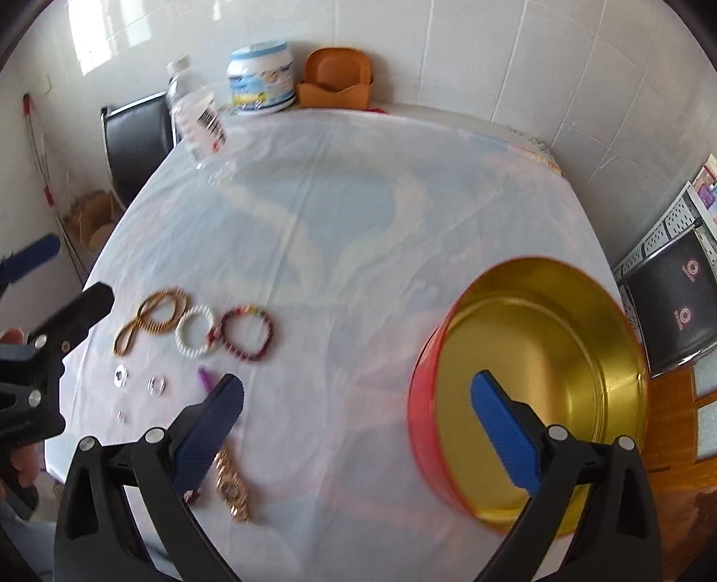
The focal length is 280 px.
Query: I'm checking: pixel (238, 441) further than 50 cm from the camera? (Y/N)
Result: N
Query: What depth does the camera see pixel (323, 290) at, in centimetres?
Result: Around 30.6 cm.
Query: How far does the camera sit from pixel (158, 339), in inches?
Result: Its depth is about 10.4 in.
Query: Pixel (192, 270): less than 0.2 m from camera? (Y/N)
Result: N
